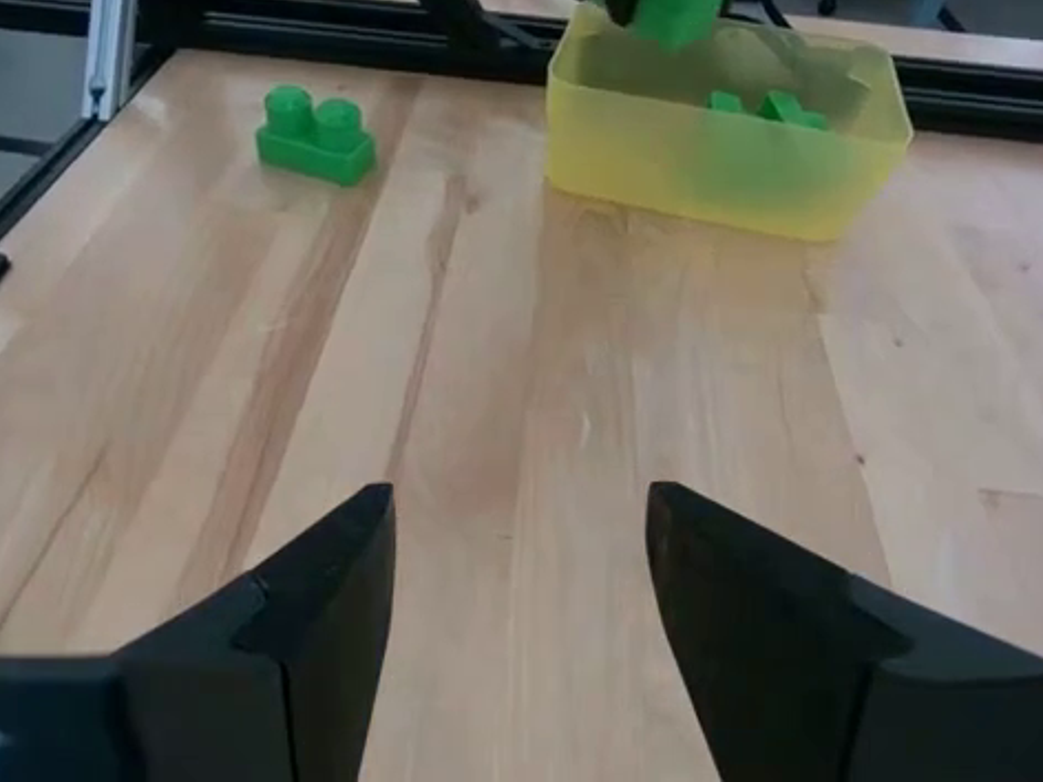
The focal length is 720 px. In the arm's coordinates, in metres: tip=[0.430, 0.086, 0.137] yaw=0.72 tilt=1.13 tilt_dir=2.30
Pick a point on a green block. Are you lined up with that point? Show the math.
Green block: at (310, 142)
Going straight down, the gripper lands at: (485, 780)
Gap right in the image ≈ -0.092 m
Gap up in the image ≈ 0.320 m
Image right, in the arm's axes = (cos(yaw), sin(yaw)) = (cos(0.72), sin(0.72)) = (0.752, 0.659)
Image up, in the arm's axes = (-sin(yaw), cos(yaw)) = (-0.659, 0.752)
Move = gap right * image right + gap up * image up = -0.092 * (0.752, 0.659) + 0.320 * (-0.659, 0.752) = (-0.280, 0.180) m
Target = tip + move = (0.430, 0.086) + (-0.280, 0.180) = (0.150, 0.266) m
Distance to move = sqrt((-0.280)^2 + 0.180^2) = 0.333 m
Lined up (within 0.02 m)? 0.333 >= 0.02, so no
